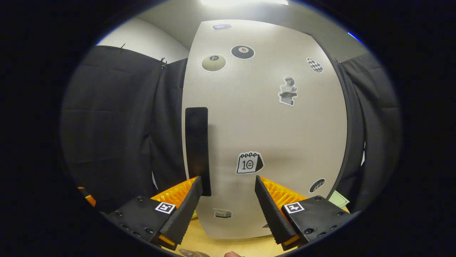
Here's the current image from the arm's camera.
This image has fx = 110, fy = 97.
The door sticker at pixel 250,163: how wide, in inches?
1.6
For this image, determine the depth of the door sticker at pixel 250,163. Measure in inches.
6.5
